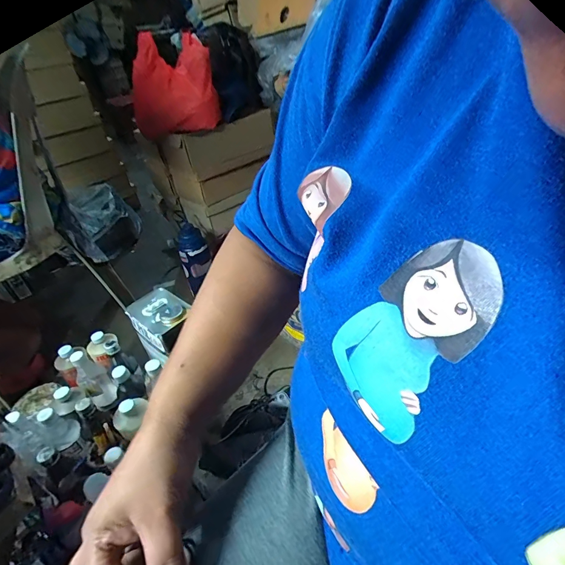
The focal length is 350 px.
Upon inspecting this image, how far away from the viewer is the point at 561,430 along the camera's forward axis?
0.356 ft

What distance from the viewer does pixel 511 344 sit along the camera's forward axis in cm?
12.3

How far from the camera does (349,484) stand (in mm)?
183

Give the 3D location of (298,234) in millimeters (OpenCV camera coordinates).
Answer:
(13, -38, 275)

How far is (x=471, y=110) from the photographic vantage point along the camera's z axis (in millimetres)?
141

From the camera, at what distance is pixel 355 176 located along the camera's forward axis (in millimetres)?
189

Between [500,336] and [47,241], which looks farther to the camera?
[47,241]

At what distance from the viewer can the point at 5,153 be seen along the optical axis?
0.718m

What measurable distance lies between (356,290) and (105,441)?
0.704 m

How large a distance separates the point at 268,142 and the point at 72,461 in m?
1.030

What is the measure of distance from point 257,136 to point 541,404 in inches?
45.63

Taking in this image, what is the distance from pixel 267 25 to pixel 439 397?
1.002 metres

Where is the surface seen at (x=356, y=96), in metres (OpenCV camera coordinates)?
(0.036, -0.092, 0.174)

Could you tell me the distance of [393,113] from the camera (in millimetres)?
167

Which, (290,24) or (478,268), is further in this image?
(290,24)

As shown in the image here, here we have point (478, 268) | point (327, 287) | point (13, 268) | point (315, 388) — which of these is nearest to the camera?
point (478, 268)

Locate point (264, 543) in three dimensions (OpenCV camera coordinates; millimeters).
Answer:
(-13, 183, 246)

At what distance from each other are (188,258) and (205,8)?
2.613ft

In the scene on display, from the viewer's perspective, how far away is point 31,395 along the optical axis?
0.839m

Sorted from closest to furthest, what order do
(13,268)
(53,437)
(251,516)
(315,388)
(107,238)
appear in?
1. (315,388)
2. (251,516)
3. (53,437)
4. (13,268)
5. (107,238)

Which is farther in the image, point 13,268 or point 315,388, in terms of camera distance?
point 13,268

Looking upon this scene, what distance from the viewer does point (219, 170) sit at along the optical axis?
3.453 feet

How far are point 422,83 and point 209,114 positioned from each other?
3.117 ft
